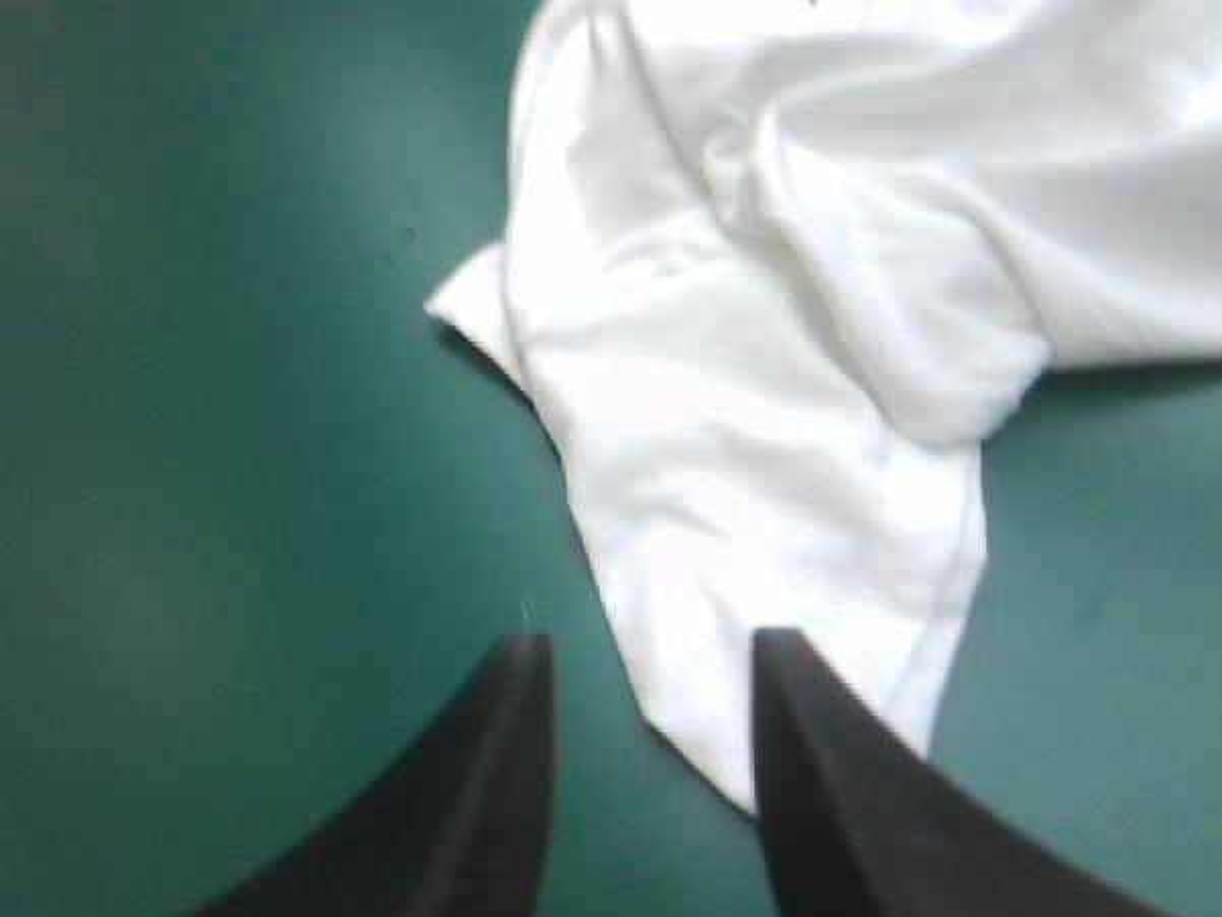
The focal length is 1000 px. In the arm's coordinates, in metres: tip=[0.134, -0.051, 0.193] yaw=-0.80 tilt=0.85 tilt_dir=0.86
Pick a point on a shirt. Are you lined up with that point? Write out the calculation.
Shirt: at (773, 552)
Spot straight below the gripper: (708, 828)
Error right in the image: about 0.020 m
Error up in the image: about 0.065 m
Image right, in the arm's axes = (cos(yaw), sin(yaw)) = (cos(-0.80), sin(-0.80)) = (0.697, -0.717)
Image up, in the arm's axes = (-sin(yaw), cos(yaw)) = (0.717, 0.697)
Move = error right * image right + error up * image up = 0.020 * (0.697, -0.717) + 0.065 * (0.717, 0.697) = (0.061, 0.031) m
New position = tip + move = (0.134, -0.051) + (0.061, 0.031) = (0.195, -0.020) m
Length of the move = sqrt(0.061^2 + 0.031^2) = 0.068 m
Lined up (within 0.02 m)? 0.068 >= 0.02, so no
